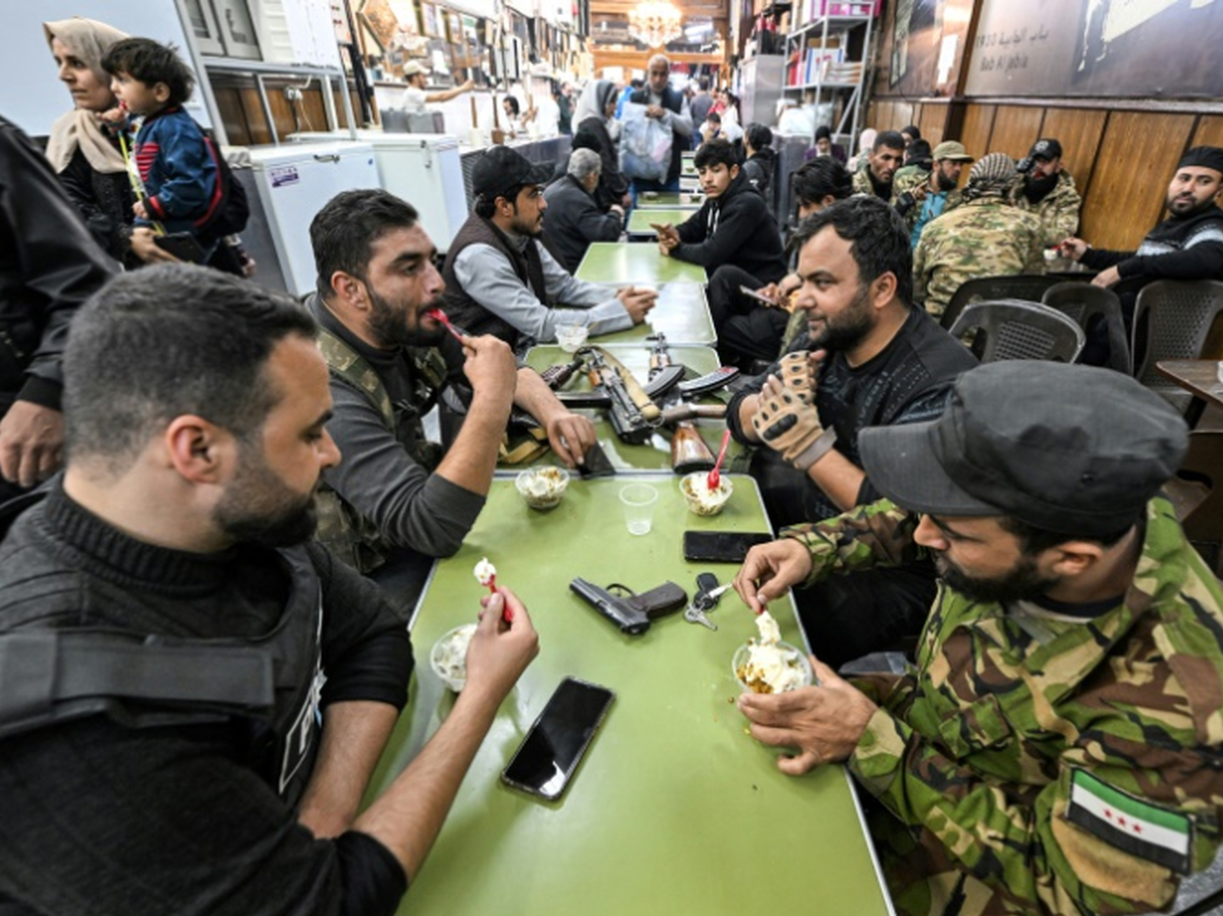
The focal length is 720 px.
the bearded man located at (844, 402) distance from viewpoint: 1.23 m
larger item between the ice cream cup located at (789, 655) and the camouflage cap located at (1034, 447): The camouflage cap
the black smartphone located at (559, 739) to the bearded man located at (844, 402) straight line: 0.77 m
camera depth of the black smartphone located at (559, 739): 0.74 m
